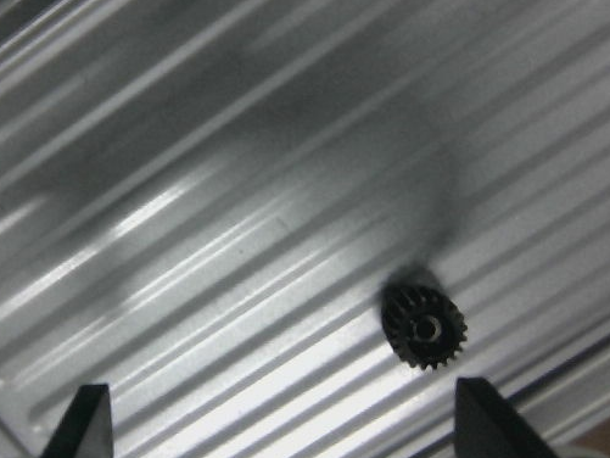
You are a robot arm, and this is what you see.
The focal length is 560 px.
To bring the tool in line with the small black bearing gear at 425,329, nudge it right.
